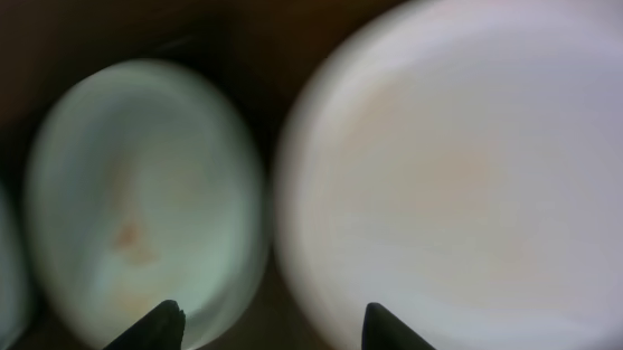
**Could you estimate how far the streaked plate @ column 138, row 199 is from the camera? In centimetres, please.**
25.0 cm

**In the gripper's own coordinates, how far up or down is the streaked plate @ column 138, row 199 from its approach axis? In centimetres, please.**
down: 4.1 cm

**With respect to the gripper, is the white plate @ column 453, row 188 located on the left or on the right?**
right

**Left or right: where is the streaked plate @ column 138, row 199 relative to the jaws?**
left

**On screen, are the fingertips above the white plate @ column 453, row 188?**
no

